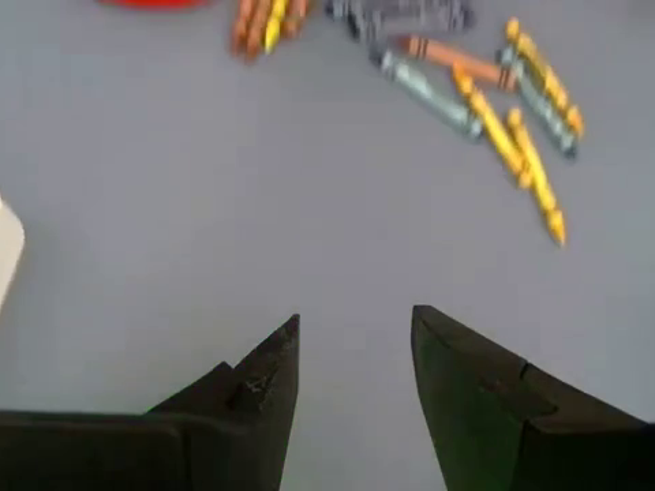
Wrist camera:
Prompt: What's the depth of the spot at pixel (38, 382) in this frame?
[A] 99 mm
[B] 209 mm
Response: [B]

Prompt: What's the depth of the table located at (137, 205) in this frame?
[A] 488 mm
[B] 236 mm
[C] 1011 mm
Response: [B]

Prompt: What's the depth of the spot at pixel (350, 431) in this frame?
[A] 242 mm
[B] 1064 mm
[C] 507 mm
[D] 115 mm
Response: [A]

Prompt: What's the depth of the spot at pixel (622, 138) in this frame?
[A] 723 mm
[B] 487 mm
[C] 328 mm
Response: [C]

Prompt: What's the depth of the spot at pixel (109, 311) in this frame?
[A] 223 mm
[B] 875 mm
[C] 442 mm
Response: [A]

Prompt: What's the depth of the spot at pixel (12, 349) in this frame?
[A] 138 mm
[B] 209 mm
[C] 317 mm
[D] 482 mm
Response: [B]

